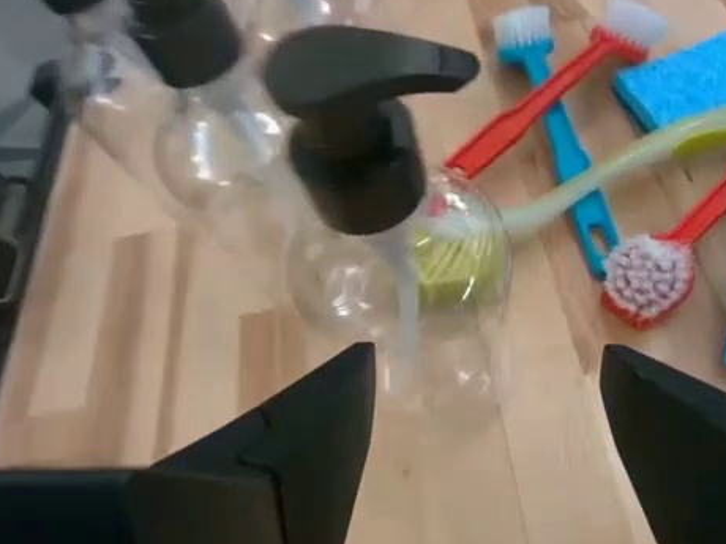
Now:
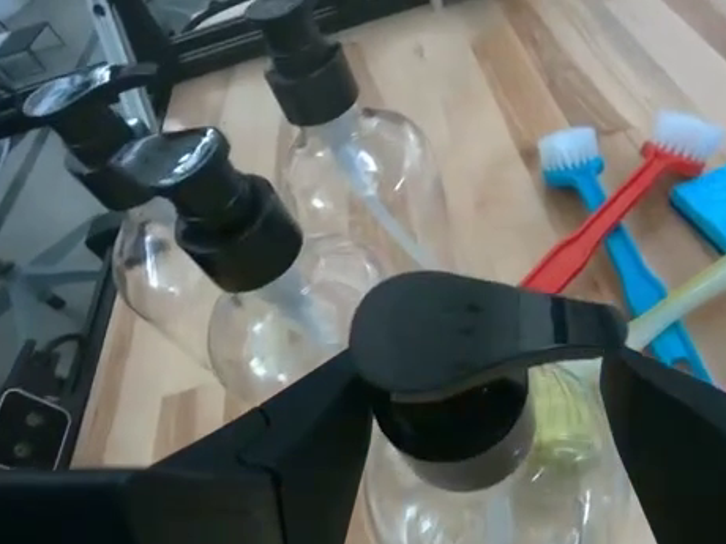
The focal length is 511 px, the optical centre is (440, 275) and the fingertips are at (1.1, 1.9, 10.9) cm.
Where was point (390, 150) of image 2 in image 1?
out of view
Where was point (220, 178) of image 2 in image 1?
out of view
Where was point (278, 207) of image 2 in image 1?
[221, 3]
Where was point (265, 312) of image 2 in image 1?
[206, 120]
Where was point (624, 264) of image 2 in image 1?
[558, 137]
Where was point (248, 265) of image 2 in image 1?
[191, 58]
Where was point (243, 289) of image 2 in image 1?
[188, 84]
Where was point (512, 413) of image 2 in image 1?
[391, 154]
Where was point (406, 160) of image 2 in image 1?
[356, 5]
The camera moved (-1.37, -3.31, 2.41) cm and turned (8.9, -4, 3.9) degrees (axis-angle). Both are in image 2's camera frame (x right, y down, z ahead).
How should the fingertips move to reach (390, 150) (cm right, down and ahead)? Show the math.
Match in image 1: out of view, so can't triangulate
Estimated depth ≈ 21.0 cm
Right of the camera = (x - centre x) * depth / focal length = (390 - 440) * 21.0 / 511 = -2.1 cm
Down from the camera = (y - centre y) * depth / focal length = (150 - 275) * 21.0 / 511 = -5.1 cm
Offset = (right, down, depth) - fingertips = (-2.1, -5.1, 21.0) - (1.1, 1.9, 10.9) = (-3.2, -7.0, 10.1) cm
Between the fingers? no
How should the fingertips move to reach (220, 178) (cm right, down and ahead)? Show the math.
Match in image 1: out of view, so can't triangulate
Estimated depth ≈ 13.2 cm
Right of the camera = (x - centre x) * depth / focal length = (220 - 440) * 13.2 / 511 = -5.7 cm
Down from the camera = (y - centre y) * depth / focal length = (178 - 275) * 13.2 / 511 = -2.5 cm
Offset = (right, down, depth) - fingertips = (-5.7, -2.5, 13.2) - (1.1, 1.9, 10.9) = (-6.8, -4.4, 2.3) cm
Between the fingers? no
